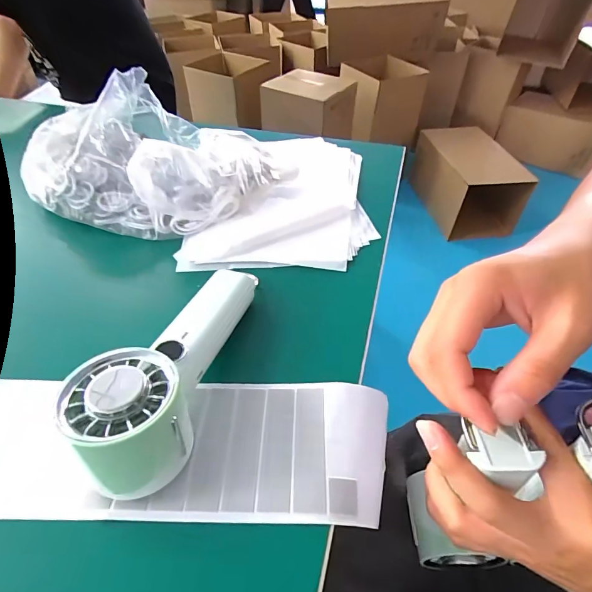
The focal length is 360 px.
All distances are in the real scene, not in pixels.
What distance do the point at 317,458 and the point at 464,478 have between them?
8.5 centimetres

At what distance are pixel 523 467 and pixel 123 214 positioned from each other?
401mm

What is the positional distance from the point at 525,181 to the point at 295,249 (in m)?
1.327

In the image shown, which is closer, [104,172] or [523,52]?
[104,172]

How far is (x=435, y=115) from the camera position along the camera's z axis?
1.800 metres

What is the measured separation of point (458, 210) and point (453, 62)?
750 mm

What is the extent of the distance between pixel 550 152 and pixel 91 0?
217.2 cm

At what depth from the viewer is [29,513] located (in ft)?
0.702

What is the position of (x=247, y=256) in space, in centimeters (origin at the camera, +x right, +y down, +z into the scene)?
(-4.8, -3.9, 36.2)

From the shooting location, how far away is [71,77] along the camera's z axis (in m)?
1.014

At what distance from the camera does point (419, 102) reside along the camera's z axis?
5.362ft

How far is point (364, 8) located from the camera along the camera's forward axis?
57.22 inches

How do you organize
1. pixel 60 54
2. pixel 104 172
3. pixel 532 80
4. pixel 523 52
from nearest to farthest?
pixel 104 172
pixel 60 54
pixel 523 52
pixel 532 80

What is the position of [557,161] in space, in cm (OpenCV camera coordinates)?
(144.6, -74.4, 200.8)

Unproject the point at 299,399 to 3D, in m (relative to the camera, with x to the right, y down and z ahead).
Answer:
(0.002, 0.074, 0.260)

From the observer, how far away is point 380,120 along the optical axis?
1.572m

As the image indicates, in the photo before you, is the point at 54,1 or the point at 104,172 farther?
the point at 54,1

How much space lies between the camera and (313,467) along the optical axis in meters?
0.228

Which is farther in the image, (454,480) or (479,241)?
(479,241)

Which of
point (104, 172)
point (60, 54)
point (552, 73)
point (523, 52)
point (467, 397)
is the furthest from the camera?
point (552, 73)

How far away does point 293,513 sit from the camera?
0.696 ft

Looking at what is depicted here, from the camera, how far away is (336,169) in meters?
0.485

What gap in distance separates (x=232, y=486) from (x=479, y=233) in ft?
5.377
